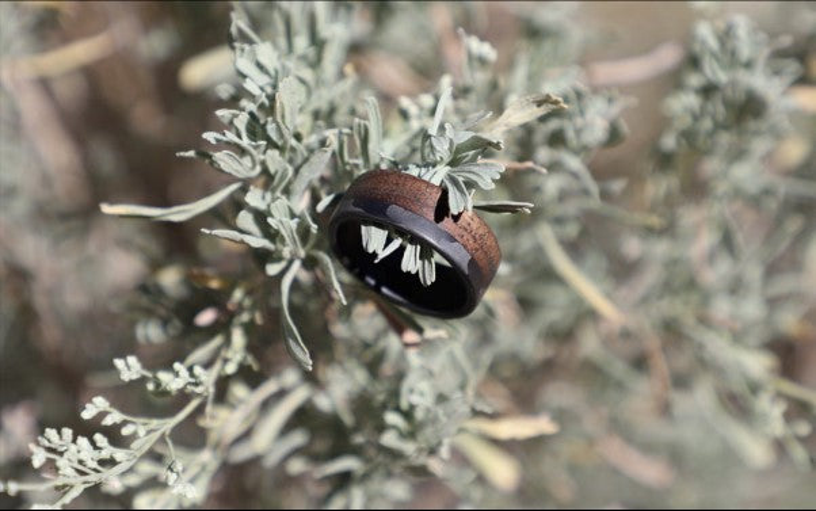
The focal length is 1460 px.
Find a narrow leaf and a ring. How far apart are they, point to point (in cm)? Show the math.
Narrow leaf: at (172, 210), depth ≈ 19.3 cm
Ring: at (426, 228), depth ≈ 17.3 cm
Difference in the image plane ≈ 3.3 cm
Depth difference = 19.3 - 17.3 = 2.0 cm
Straight-line distance = √(difference in the image plane² + depth difference²) = √(3.3² + 2.0²) = 3.9 cm
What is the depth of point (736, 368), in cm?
25.1
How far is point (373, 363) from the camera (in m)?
0.224
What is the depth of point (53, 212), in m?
0.277
